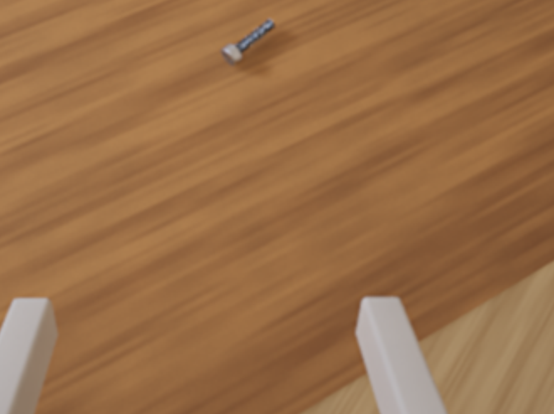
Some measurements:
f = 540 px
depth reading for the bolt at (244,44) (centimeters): 22.5
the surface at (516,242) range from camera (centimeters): 23.7
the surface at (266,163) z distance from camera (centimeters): 22.4
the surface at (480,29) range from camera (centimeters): 25.6
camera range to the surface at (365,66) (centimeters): 24.1
